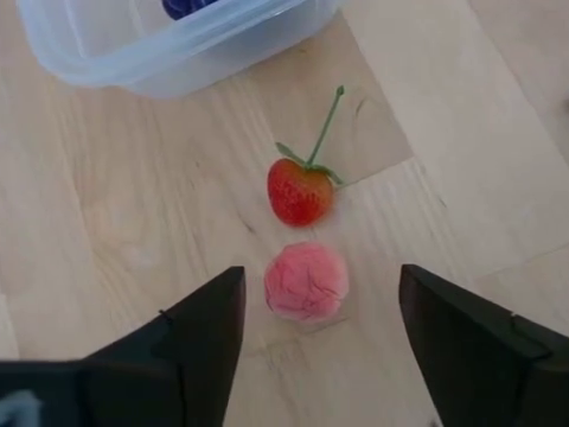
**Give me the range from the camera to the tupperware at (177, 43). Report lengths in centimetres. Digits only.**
11.9

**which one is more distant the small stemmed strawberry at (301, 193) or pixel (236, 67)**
pixel (236, 67)

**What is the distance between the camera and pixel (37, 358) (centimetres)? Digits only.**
16.2

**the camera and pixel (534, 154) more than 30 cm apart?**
no

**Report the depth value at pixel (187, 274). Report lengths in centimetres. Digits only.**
15.5

